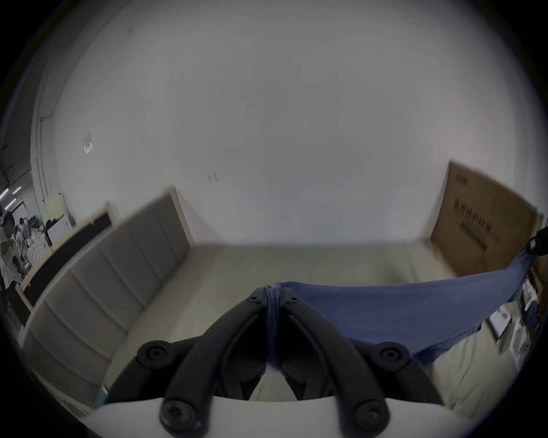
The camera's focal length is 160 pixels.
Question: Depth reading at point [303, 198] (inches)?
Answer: 28.5

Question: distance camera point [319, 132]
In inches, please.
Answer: 22.8

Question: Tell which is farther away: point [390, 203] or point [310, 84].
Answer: point [390, 203]

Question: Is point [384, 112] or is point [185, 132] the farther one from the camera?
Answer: point [185, 132]

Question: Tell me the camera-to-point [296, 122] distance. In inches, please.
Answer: 22.5

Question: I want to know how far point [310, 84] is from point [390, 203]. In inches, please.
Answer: 25.5

